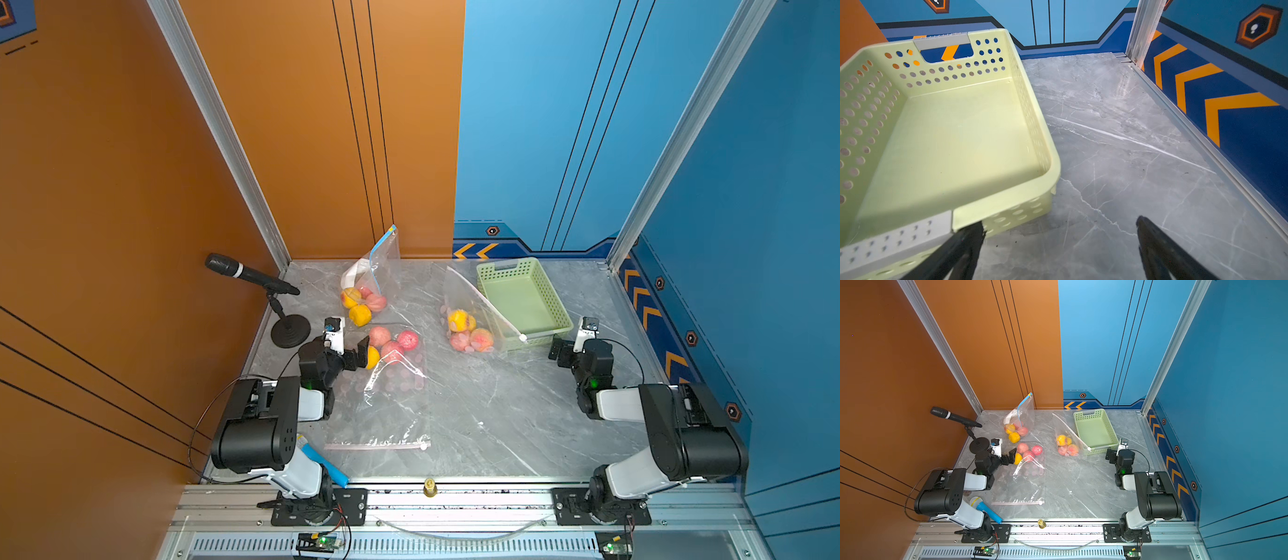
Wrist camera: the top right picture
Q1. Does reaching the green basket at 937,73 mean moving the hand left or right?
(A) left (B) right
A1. (A) left

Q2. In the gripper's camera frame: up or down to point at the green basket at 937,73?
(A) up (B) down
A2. (A) up

